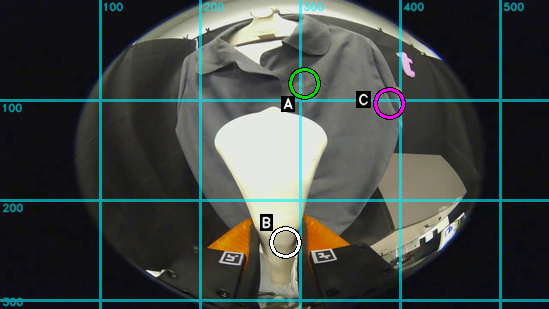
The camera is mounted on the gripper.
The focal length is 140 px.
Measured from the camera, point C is 148 millimetres away.
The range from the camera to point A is 165 millimetres.
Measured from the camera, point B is 102 millimetres away.
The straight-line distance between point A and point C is 139 millimetres.
